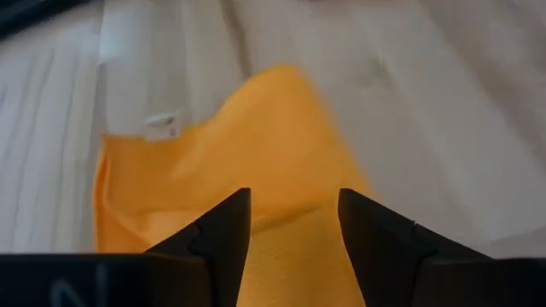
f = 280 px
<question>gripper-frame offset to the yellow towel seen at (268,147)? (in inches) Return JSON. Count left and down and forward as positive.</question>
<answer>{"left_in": 0.6, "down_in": -0.1, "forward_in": 2.5}</answer>
